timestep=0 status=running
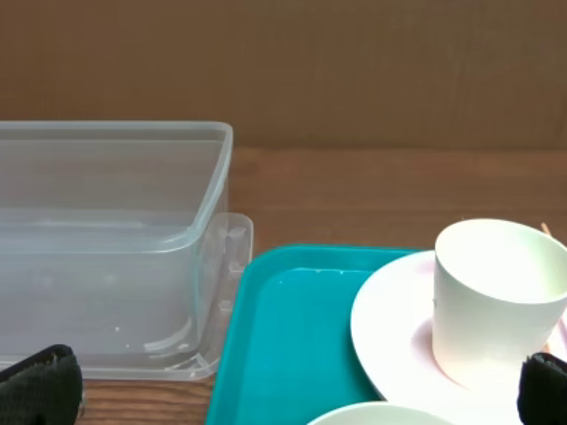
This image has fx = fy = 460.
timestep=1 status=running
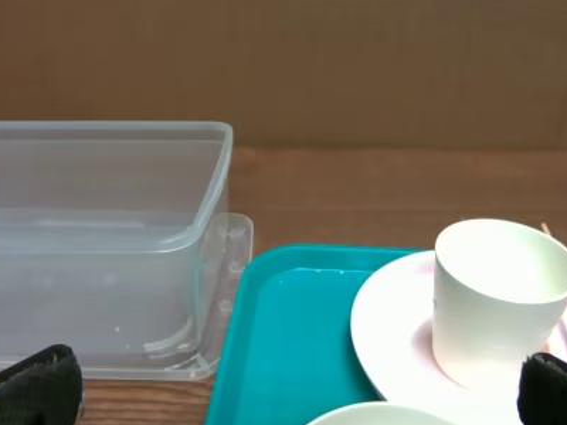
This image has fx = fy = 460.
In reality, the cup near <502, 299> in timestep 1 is 66 mm wide.
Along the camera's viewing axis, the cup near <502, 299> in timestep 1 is 226 mm out.
